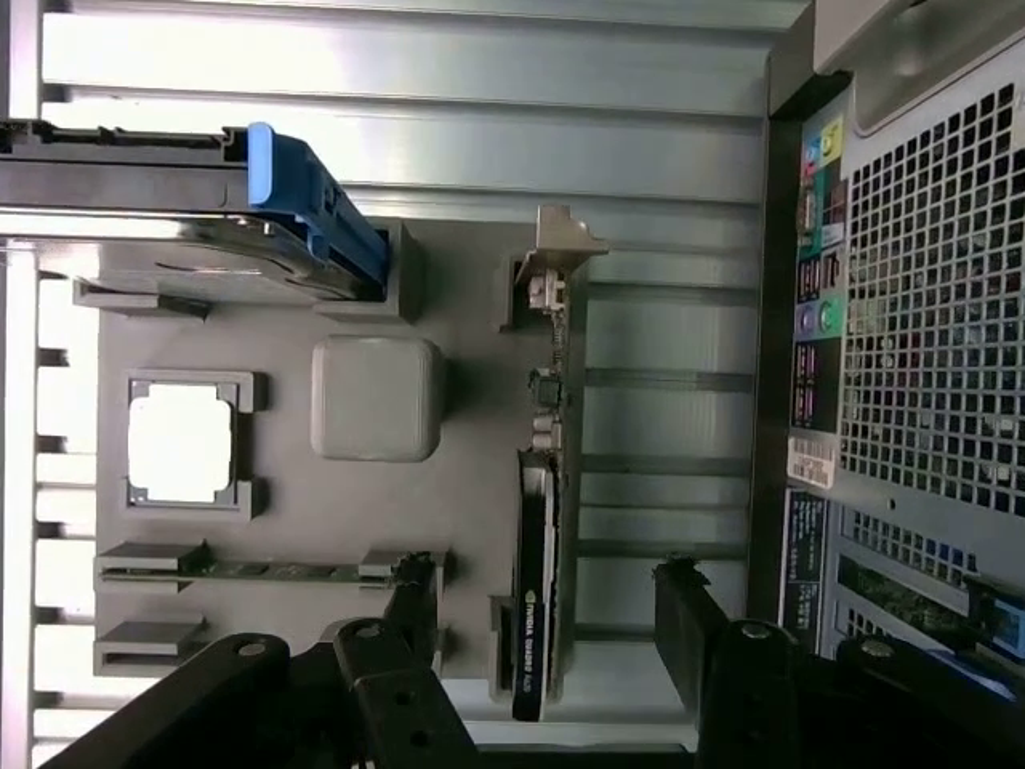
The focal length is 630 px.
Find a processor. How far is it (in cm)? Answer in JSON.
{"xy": [184, 441], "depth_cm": 26.6}
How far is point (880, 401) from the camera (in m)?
0.216
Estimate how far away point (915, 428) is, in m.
0.193
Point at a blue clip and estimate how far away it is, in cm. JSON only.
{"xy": [281, 193], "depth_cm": 12.7}
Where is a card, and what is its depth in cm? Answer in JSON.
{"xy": [543, 643], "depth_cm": 21.2}
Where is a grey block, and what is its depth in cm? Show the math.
Pixel: (375, 399)
Endpoints: (311, 398), (442, 398)
Size in pixels = 442 - 311 = 131 px
Actual size: about 3.0 cm
Depth = focal length * actual size / size in pixels = 630 * 3.0 / 131 = 14.4 cm
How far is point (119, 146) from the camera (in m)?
0.133
